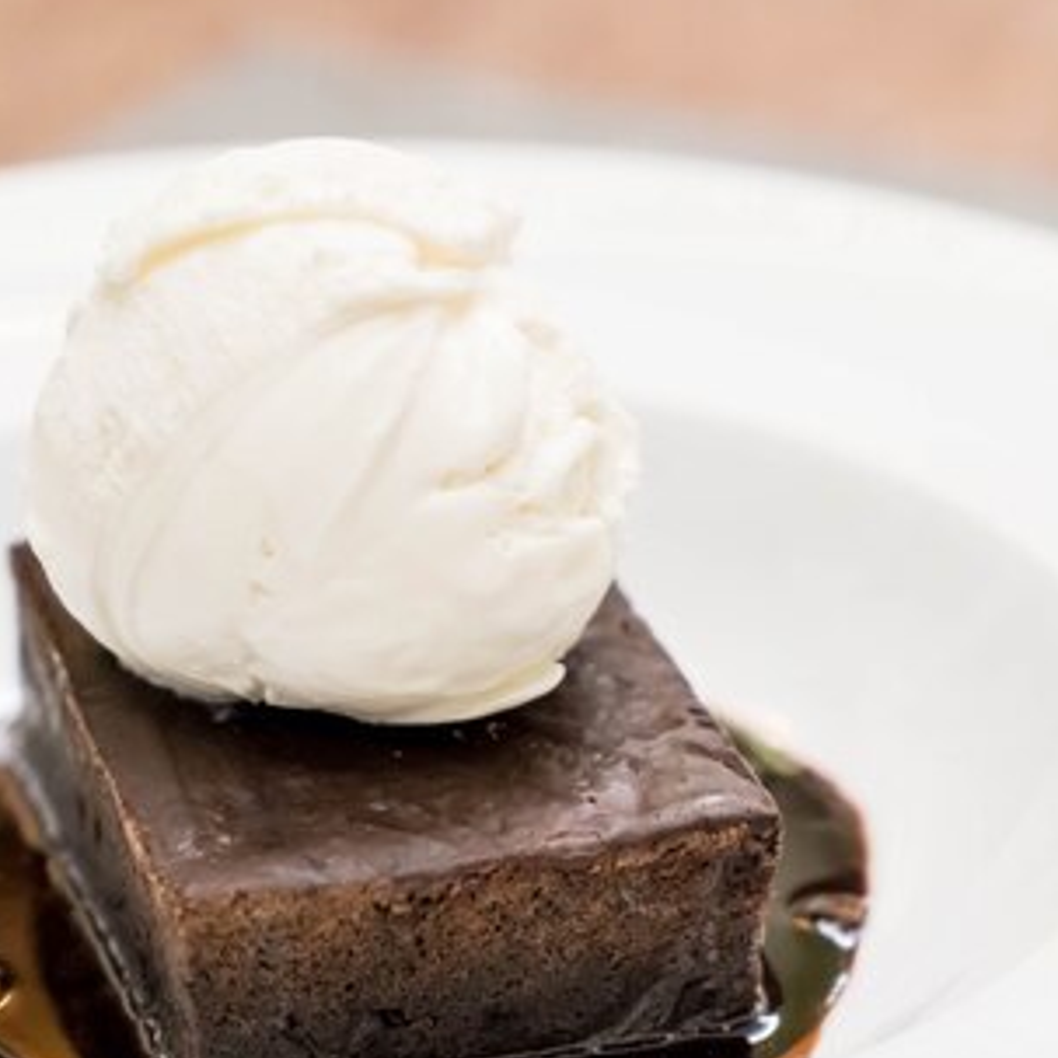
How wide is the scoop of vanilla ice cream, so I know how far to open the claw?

5.6 cm

